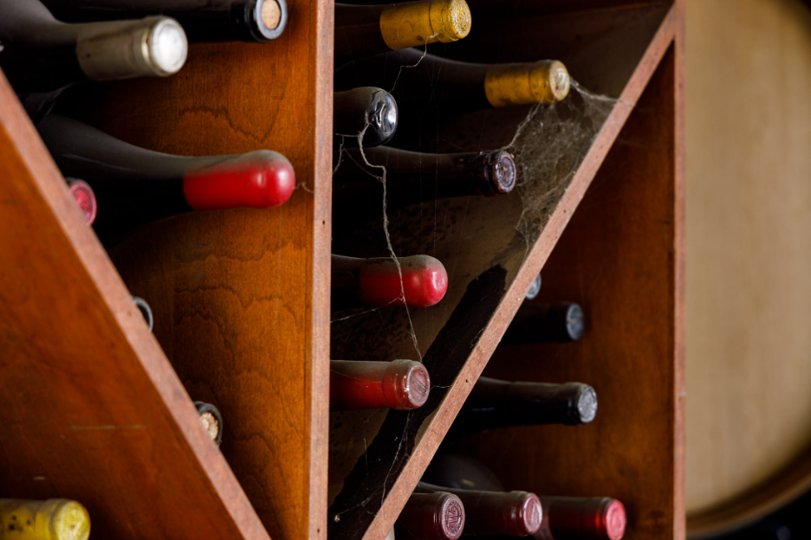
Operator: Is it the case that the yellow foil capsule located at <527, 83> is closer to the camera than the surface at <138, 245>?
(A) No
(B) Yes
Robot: (A) No
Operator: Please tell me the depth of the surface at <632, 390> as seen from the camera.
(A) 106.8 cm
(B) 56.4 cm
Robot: (A) 106.8 cm
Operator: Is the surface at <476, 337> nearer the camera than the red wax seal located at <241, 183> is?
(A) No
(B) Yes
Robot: (A) No
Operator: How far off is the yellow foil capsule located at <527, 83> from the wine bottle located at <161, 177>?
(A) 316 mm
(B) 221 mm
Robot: (A) 316 mm
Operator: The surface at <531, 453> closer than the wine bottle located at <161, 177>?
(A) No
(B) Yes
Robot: (A) No
